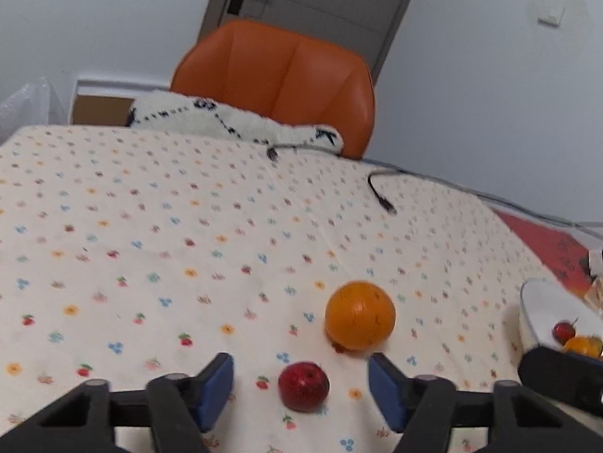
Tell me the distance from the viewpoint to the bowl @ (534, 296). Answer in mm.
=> Around 305 mm.
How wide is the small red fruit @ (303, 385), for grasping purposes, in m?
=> Around 0.025 m.
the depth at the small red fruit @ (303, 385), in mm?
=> Around 166 mm.
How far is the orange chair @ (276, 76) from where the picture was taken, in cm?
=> Around 79.8 cm.
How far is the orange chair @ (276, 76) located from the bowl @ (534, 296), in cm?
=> Around 75.9 cm.
